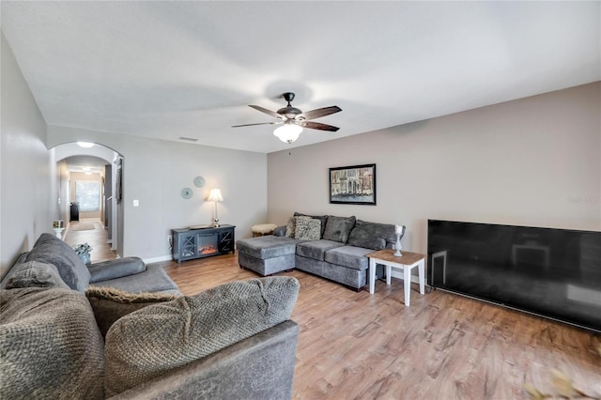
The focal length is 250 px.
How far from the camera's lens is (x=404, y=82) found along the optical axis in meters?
2.44

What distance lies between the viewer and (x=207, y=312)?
0.89 m

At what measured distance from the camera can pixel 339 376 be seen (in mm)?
1866

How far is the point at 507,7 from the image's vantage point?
1523 millimetres

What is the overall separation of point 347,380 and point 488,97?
320cm

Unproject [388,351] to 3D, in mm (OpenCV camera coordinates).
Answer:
(747, 1290, 2145)

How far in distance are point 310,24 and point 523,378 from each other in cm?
292

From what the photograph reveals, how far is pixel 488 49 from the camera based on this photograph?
1.93 meters

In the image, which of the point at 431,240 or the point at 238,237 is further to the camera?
the point at 238,237

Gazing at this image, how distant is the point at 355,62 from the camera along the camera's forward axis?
2092 mm

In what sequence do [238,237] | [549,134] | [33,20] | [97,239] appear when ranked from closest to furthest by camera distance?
1. [33,20]
2. [549,134]
3. [238,237]
4. [97,239]

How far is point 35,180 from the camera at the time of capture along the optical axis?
2.79 m

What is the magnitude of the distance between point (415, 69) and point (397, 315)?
2472 mm

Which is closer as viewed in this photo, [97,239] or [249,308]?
[249,308]

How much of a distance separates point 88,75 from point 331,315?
3.34 metres

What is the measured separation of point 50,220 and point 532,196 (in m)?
7.21

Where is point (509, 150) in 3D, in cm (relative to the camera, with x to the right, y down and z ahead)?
(246, -58, 297)

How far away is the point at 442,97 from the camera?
2.82 meters

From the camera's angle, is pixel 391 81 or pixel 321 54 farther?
pixel 391 81

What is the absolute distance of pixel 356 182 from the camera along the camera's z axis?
454cm

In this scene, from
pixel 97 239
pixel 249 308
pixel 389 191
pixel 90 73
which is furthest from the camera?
pixel 97 239

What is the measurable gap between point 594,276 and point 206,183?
583 cm

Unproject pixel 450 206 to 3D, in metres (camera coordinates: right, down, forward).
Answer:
(2.05, 0.08, 3.45)
